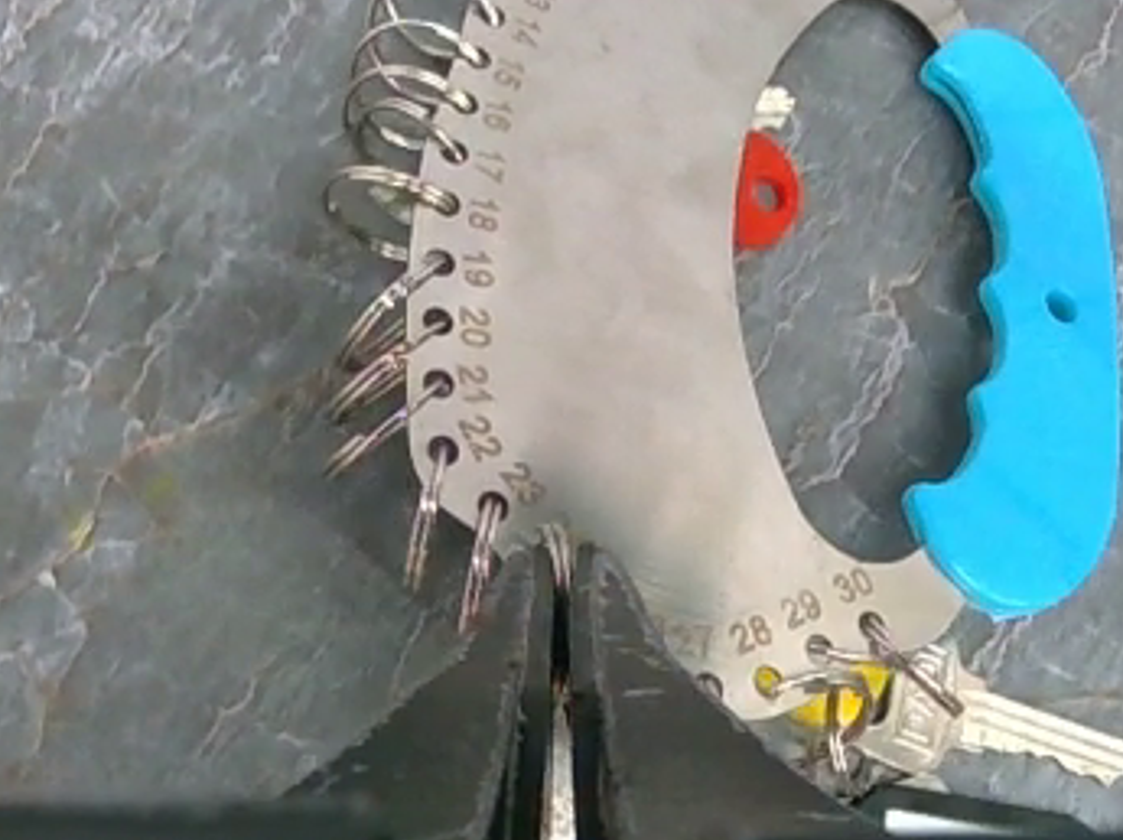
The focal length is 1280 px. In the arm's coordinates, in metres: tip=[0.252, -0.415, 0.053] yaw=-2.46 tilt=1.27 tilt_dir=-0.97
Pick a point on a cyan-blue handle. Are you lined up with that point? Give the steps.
Cyan-blue handle: pixel (1013, 532)
Where the gripper would land if it went straight down: (503, 652)
Offset right in the image ≈ 0.076 m
Offset up in the image ≈ 0.019 m
Image right, in the arm's axes = (cos(yaw), sin(yaw)) = (cos(-2.46), sin(-2.46)) = (-0.777, -0.630)
Image up, in the arm's axes = (-sin(yaw), cos(yaw)) = (0.630, -0.777)
Move = offset right * image right + offset up * image up = 0.076 * (-0.777, -0.630) + 0.019 * (0.630, -0.777) = (-0.047, -0.063) m
New position = tip + move = (0.252, -0.415) + (-0.047, -0.063) = (0.205, -0.478) m
Distance to move = sqrt((-0.047)^2 + (-0.063)^2) = 0.079 m
Lined up (within 0.02 m)? 0.079 >= 0.02, so no
